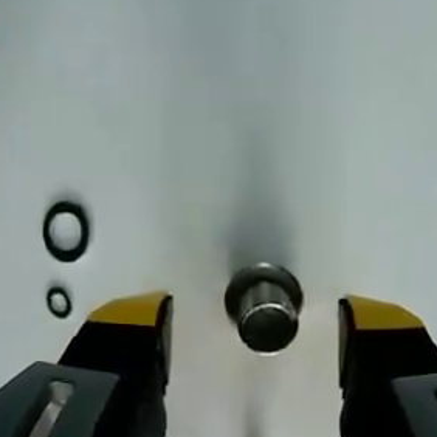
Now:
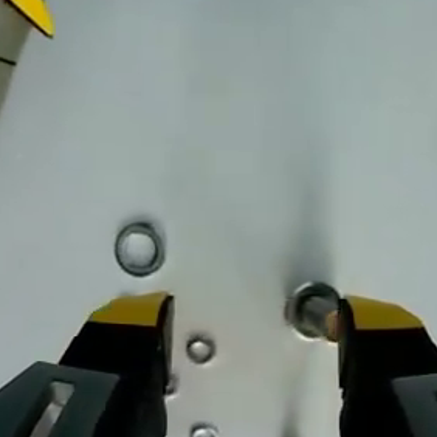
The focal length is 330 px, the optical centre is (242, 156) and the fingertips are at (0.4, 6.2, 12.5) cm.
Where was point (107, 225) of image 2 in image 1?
[39, 207]
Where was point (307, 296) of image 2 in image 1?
[254, 281]
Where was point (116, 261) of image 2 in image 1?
[45, 244]
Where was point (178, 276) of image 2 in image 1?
[108, 261]
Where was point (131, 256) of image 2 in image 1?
[58, 239]
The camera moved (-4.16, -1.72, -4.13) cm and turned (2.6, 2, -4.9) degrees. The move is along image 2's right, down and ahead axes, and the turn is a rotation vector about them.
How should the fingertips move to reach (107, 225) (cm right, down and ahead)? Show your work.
Match in image 1: (39, 207)
Lens distortion: too large to triangulate
Depth by eye ≈ 20.6 cm
Right of the camera ≈ -9.1 cm
Down from the camera ≈ 4.7 cm
From the fingertips = (right, down, depth) - fingertips = (-9.1, 4.7, 20.6) - (0.4, 6.2, 12.5) = (-9.5, -1.5, 8.1) cm
Would the fingertips close on that exact spot? no
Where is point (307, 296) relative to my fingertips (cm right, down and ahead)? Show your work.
Match in image 1: (254, 281)
Lens distortion: significant, but it mostly cancels in the depth
Without the rotation = (254, 281) rotated by (-2.6, -2, 4.9) degrees = (231, 298)
Disparity in x = 231 - 307 = -76 px
Pixels from centre = 231 - 242 = -11 px
Depth = (focal length · move right - pixels from centre · move ahead) / disparity = (330 · (-4.16) - (-11) · (-4.13)) / (-76) = (-1372.8 - 45.43) / (-76) = -1418.23 / (-76) = 18.7 cm
Right of the camera ≈ 4.0 cm
Down from the camera ≈ 8.7 cm
From the fingertips = (right, down, depth) - fingertips = (4.0, 8.7, 18.7) - (0.4, 6.2, 12.5) = (3.6, 2.5, 6.2) cm
Would the fingertips close on that exact spot? no
